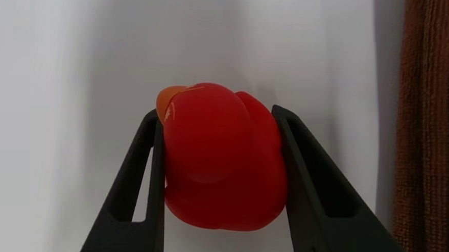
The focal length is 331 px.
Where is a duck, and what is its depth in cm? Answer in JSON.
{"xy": [224, 159], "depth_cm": 9.3}
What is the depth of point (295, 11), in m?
0.150
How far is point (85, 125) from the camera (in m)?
0.150
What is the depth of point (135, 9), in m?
0.158
